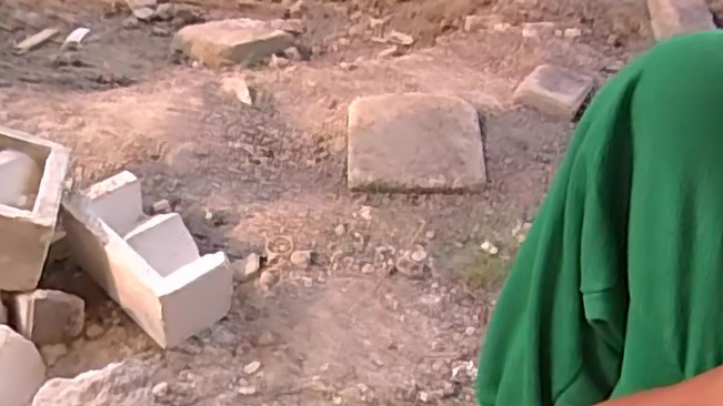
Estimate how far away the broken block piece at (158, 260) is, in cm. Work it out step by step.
Edge pixels: (72, 192), (209, 329)
Real span ≈ 23.9 cm
Span in pixels = √((209 − 72)² + (329 − 192)²) = 194 px
Focal length ≈ 690 px
Distance from the camera = focal length × real span ÷ span in pixels = 690 × 23.9 ÷ 194 = 85.0 cm
